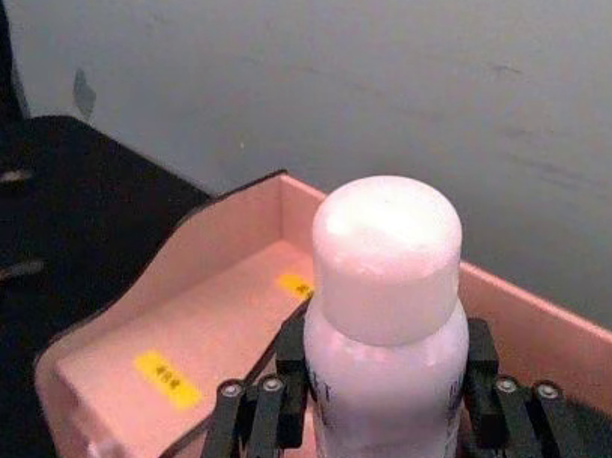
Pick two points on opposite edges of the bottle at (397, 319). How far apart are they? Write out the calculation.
True size ≈ 3.8 cm
Edge pixels: (305, 323), (466, 317)
Size in the image = √((466 − 305)² + (323 − 317)²) = 161 px
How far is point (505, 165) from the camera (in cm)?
40.7
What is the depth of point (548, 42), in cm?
35.9
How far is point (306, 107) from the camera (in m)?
0.526
